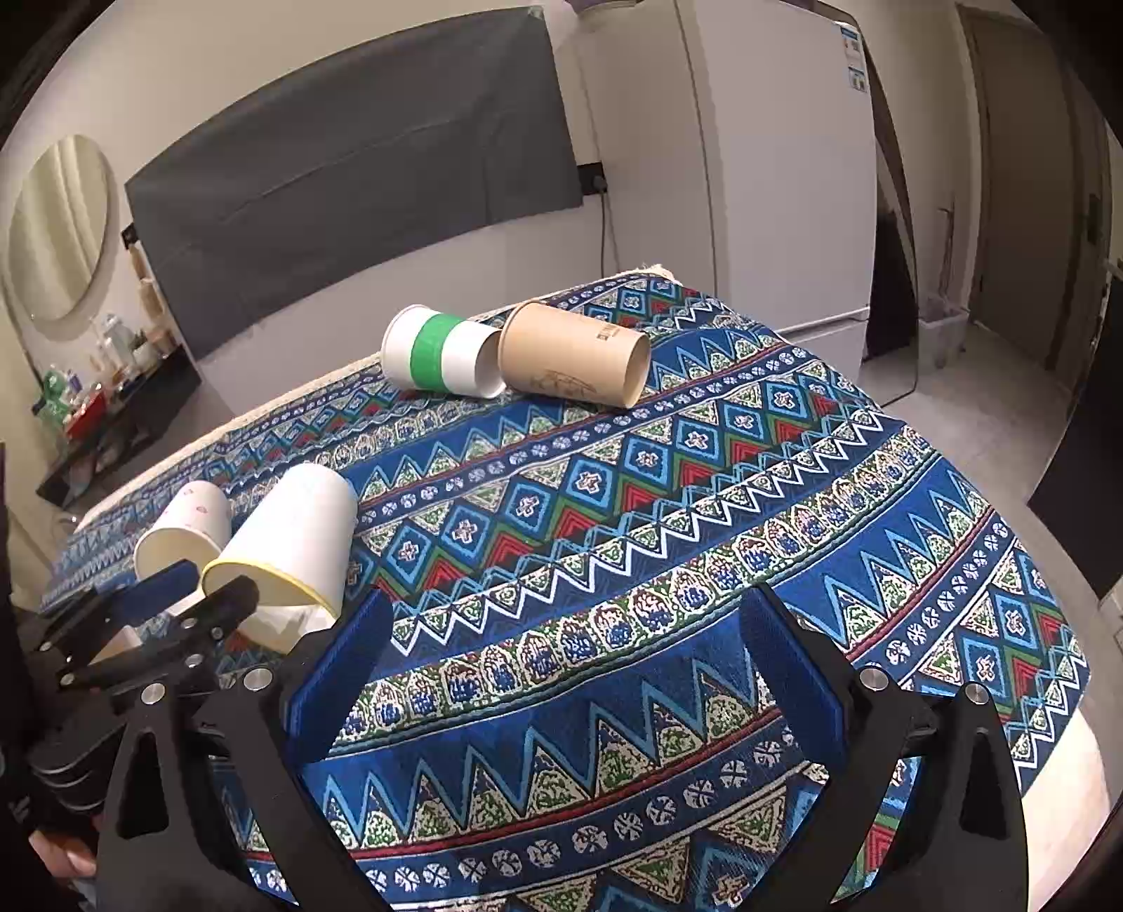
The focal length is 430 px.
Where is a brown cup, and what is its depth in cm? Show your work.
Pixel: (555, 353)
Opposite edges: (500, 338), (645, 379)
Apparent span = √((645 − 500)² + (379 − 338)²) = 151 px
Real span ≈ 10.1 cm
Distance = focal length × real span / apparent span = 430 × 10.1 / 151 = 28.8 cm
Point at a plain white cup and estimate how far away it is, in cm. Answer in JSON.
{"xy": [193, 527], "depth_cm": 18.9}
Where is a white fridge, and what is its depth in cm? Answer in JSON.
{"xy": [735, 115], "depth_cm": 48.2}
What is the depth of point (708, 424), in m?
0.26
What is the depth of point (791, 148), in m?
0.53
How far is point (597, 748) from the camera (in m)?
0.14
